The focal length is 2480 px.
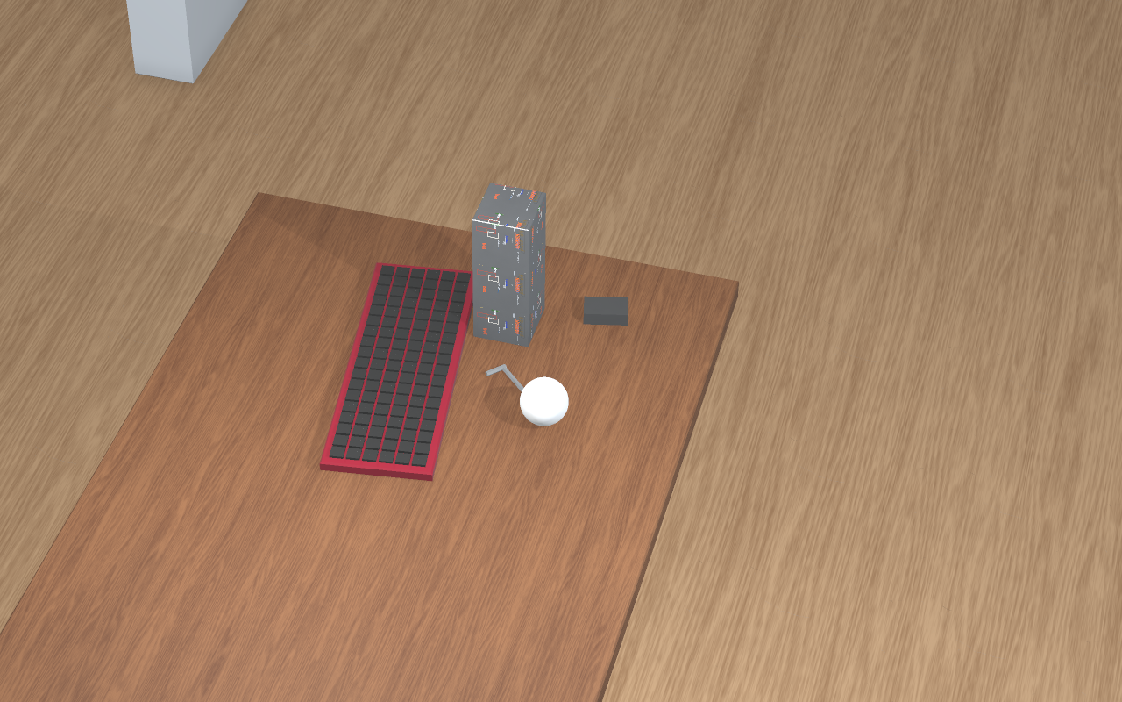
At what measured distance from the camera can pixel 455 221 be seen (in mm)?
4135

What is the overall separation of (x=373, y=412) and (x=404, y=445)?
0.068m

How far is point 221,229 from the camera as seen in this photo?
13.489 ft

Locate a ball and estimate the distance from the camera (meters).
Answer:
[543, 401], 2.847 meters

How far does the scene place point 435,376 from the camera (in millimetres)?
2921

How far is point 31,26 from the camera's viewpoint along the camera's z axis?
14.879ft

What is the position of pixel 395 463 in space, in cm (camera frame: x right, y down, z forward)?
(-18.8, 12.8, 281.6)

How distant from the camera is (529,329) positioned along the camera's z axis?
2976mm

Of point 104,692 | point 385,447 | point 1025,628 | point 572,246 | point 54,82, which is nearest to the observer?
point 104,692

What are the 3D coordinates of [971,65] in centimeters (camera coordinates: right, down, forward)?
(74.4, -51.7, 448.6)

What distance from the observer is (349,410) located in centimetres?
287.7

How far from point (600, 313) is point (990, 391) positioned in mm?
1046

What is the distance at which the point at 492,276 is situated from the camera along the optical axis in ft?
9.604

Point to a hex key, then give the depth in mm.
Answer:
(507, 374), 2945 mm

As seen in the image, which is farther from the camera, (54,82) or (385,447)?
(54,82)

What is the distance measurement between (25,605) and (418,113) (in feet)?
6.076

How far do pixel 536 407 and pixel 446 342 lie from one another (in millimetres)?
176

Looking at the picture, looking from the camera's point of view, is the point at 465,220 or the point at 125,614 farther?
the point at 465,220

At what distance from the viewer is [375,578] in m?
2.705
